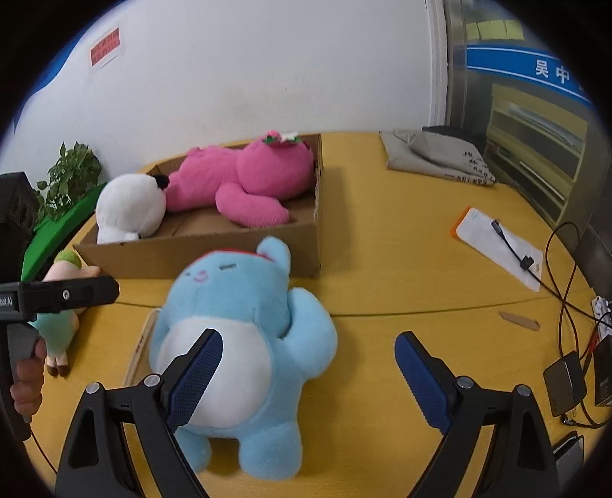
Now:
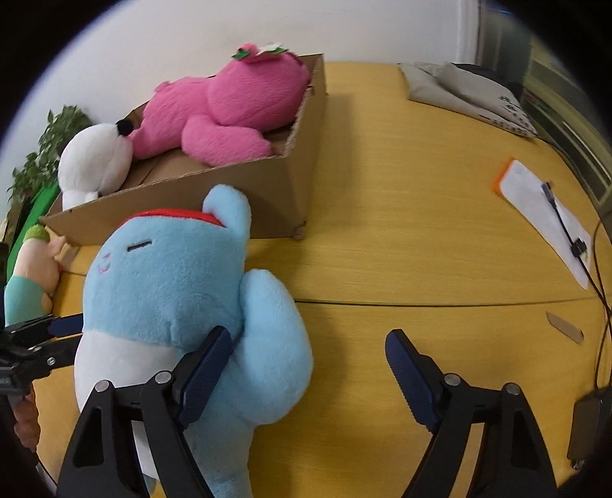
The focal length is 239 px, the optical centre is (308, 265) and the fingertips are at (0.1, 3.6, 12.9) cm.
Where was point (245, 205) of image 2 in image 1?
[287, 251]
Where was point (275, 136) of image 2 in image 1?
[288, 204]
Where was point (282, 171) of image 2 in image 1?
[313, 233]
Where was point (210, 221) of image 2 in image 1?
[269, 260]
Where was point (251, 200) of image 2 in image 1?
[291, 248]
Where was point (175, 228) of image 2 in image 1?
[249, 260]
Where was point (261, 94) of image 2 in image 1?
[281, 172]
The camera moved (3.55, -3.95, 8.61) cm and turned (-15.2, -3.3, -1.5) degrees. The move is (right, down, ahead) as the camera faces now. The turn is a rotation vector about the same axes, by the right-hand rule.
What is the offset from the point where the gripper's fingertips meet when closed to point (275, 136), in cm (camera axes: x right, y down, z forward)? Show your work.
Same point in image 1: (288, 204)
Lens distortion: too large to triangulate
Depth by eye ~ 26.7 cm
Right of the camera ~ -4.1 cm
Down from the camera ~ -16.3 cm
From the fingertips = (right, down, depth) - fingertips = (-4.1, -16.3, 26.7) - (0.1, 3.6, 12.9) = (-4.2, -19.9, 13.8) cm
Between the fingers? no
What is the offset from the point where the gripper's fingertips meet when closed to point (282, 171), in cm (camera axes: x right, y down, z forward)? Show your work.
Same point in image 1: (313, 233)
Lens distortion: small
With the camera's turn undone = (313, 233) rotated by (15.2, 3.3, 1.5) degrees = (330, 165)
Disparity in x = 330 - 282 = 48 px
Pixels from centre = 330 - 308 = 22 px
Depth = (focal length * move right - pixels from centre * move ahead) / disparity = (239 * 3.55 - 22 * 8.61) / 48 = (848.45 - 189.42) / 48 = 659.03 / 48 = 13.7 cm
Right of the camera ~ -1.5 cm
Down from the camera ~ -5.7 cm
From the fingertips = (right, down, depth) - fingertips = (-1.5, -5.7, 13.7) - (0.1, 3.6, 12.9) = (-1.6, -9.3, 0.8) cm
Between the fingers? no
